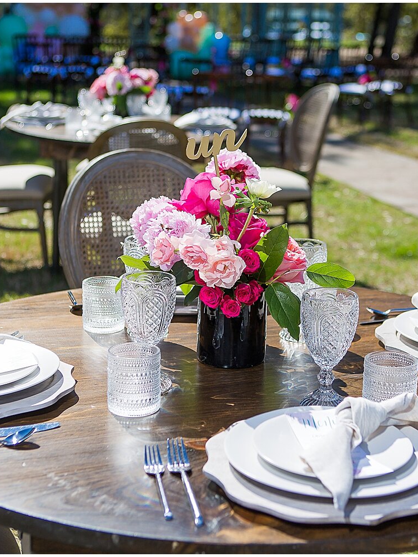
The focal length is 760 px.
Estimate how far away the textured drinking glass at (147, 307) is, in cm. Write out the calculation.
Edge pixels: (150, 270), (150, 343)
Physical size ≈ 14.6 cm
Apparent size = 343 − 270 = 73 px
Distance from the camera = focal length × physical size ÷ apparent size = 760 × 14.6 ÷ 73 = 152.0 cm
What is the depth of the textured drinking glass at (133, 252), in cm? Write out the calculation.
Edge pixels: (132, 235), (137, 271)
Physical size ≈ 8.6 cm
Apparent size = √((137 − 132)² + (271 − 235)²) = 36 px
Distance from the camera = focal length × physical size ÷ apparent size = 760 × 8.6 ÷ 36 = 181.6 cm
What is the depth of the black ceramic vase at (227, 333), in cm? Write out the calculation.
Edge pixels: (261, 296), (260, 364)
Physical size ≈ 13.8 cm
Apparent size = √((261 − 260)² + (364 − 296)²) = 68 px
Distance from the camera = focal length × physical size ÷ apparent size = 760 × 13.8 ÷ 68 = 154.2 cm
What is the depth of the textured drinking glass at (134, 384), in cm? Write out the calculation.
Edge pixels: (134, 342), (134, 418)
Physical size ≈ 13.4 cm
Apparent size = 418 − 342 = 76 px
Distance from the camera = focal length × physical size ÷ apparent size = 760 × 13.4 ÷ 76 = 134.0 cm
